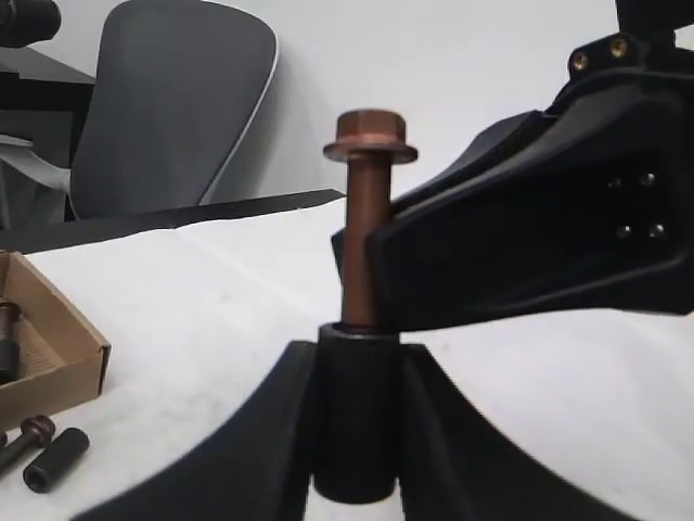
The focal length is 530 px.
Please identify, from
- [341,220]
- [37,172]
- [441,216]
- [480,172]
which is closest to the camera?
[441,216]

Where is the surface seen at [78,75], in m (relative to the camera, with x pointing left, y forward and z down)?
(0.663, 1.331, -0.399)

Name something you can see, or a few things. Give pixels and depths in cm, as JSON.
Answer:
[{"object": "loose bolt", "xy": [25, 436], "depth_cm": 30.6}, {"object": "loose black sleeve", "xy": [56, 461], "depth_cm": 29.3}, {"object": "copper bolt", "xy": [369, 207], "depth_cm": 11.0}]

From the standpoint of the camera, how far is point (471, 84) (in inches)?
31.30

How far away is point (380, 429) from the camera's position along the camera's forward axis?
104mm

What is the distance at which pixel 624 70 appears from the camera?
0.466ft

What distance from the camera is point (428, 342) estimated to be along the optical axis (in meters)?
0.537

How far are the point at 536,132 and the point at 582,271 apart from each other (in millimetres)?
40

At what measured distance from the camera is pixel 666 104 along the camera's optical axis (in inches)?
4.38

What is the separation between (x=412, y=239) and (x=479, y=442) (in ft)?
0.131

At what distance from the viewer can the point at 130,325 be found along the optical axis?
44.7cm

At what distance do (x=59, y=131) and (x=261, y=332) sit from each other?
1.070m

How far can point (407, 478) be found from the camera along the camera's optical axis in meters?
0.099

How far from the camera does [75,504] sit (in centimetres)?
28.7

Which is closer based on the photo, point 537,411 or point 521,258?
point 521,258

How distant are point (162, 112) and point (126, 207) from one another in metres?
0.206

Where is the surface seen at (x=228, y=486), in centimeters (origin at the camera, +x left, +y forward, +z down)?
(1.4, 6.5, 3.0)

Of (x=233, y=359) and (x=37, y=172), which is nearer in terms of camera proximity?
(x=233, y=359)
